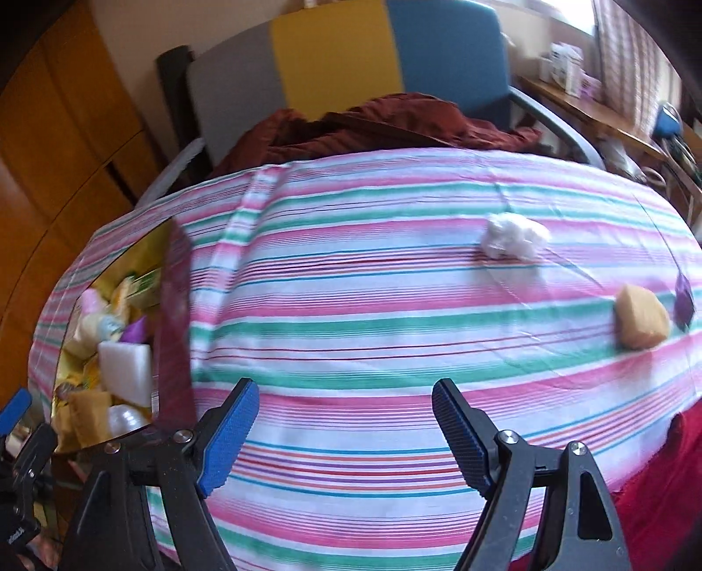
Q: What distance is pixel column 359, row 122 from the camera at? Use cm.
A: The depth of pixel column 359, row 122 is 41.6 centimeters.
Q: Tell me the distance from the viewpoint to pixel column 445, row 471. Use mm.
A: The range from the camera to pixel column 445, row 471 is 143 millimeters.
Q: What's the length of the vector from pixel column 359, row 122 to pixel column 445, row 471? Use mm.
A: As the crow flies, pixel column 359, row 122 to pixel column 445, row 471 is 527 millimeters.
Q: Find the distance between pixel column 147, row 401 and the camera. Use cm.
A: Pixel column 147, row 401 sits 18.5 centimeters from the camera.
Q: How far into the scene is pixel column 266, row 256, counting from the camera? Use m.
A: Pixel column 266, row 256 lies at roughly 0.278 meters from the camera.
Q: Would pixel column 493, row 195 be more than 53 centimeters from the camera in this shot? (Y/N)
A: N
